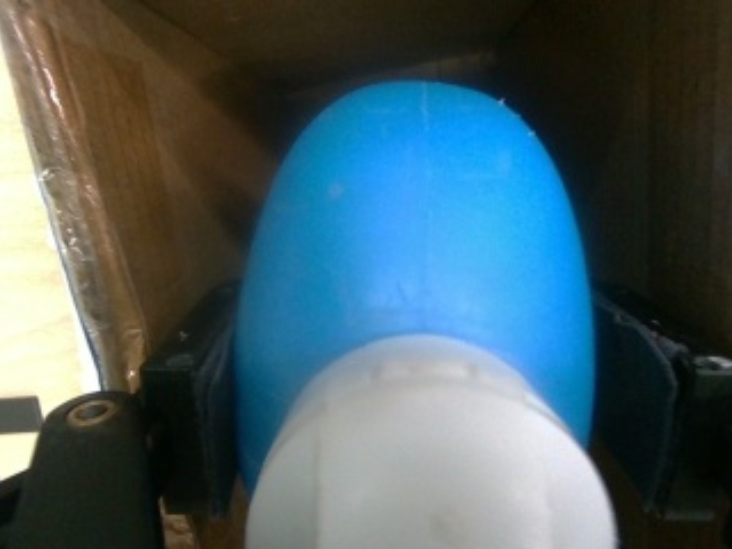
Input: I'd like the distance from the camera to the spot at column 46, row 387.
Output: approx. 279 mm
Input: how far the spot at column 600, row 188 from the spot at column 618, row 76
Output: approx. 23 mm
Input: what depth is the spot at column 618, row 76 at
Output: approx. 98 mm
